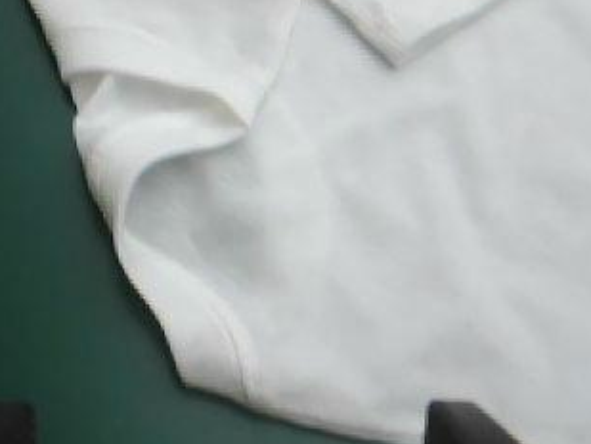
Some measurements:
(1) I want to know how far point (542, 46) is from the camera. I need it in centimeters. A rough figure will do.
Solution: 40 centimeters
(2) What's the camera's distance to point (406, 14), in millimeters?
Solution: 394 millimeters
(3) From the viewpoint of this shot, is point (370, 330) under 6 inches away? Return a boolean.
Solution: False
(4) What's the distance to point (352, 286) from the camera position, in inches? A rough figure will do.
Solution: 14 inches
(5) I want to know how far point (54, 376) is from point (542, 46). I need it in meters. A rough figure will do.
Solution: 0.24 meters
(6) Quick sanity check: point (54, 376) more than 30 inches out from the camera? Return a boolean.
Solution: False
